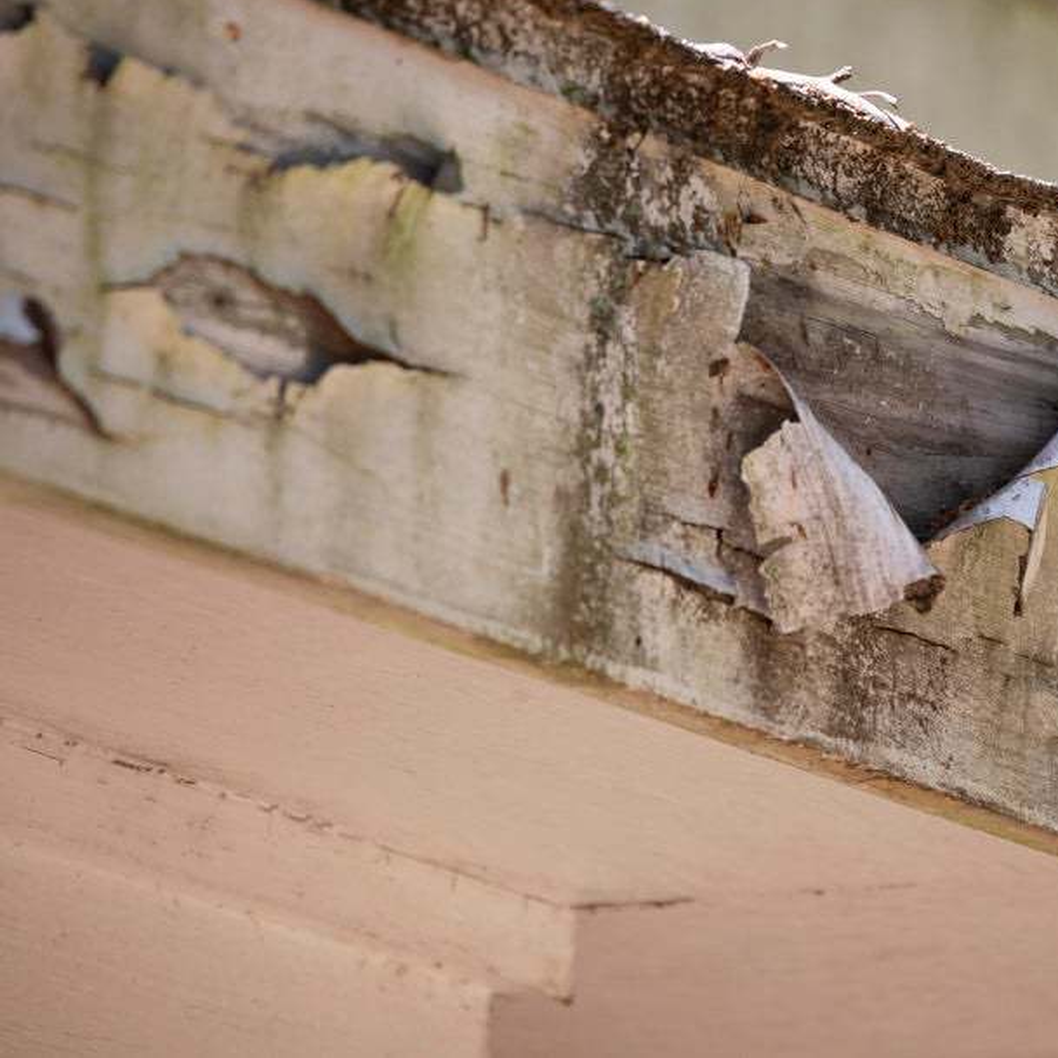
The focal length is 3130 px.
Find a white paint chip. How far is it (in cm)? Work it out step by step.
Location: (826, 530)
Endpoints: (770, 363), (867, 614)
Size in pixels = sqrt((867 - 770)**2 + (614 - 363)**2) = 269 px
Actual size ~ 9.5 cm
Depth = focal length * actual size / size in pixels = 3130 * 9.5 / 269 = 110.5 cm
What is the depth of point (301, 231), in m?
1.05
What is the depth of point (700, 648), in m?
1.09
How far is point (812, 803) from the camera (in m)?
1.16
